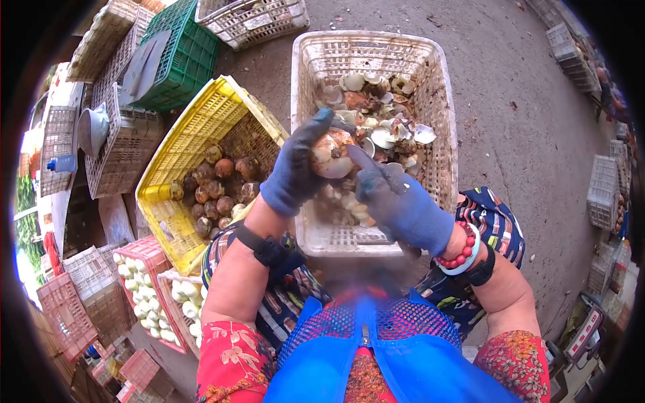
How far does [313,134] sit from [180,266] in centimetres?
62.2

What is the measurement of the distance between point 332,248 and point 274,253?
204mm

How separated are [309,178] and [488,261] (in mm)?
255

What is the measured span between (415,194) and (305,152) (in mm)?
133

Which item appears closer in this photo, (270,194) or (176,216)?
(270,194)

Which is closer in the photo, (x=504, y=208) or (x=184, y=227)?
(x=504, y=208)

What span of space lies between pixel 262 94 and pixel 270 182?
23.25 inches

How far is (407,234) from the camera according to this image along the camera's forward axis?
20.9cm

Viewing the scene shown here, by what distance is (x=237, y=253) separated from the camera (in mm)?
249

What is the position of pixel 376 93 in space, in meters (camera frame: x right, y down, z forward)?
(0.150, -0.387, 0.563)

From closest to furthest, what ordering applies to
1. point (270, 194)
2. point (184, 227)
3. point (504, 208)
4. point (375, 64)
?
point (270, 194)
point (504, 208)
point (375, 64)
point (184, 227)

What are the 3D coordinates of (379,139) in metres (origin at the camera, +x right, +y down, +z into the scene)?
(0.120, -0.183, 0.464)

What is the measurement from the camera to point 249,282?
24.7 cm

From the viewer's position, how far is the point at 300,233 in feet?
1.429

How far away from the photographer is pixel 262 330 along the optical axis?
1.054 ft

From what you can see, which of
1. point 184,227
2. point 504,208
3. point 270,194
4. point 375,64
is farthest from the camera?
point 184,227

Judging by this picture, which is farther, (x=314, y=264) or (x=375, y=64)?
(x=314, y=264)

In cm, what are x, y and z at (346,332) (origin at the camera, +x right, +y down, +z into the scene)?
(2.1, 14.6, 22.8)

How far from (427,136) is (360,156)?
353 mm

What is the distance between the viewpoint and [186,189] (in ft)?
2.156

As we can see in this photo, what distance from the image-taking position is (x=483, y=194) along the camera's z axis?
34.0cm

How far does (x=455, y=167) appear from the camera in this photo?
15.03 inches

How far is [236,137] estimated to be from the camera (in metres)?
0.675
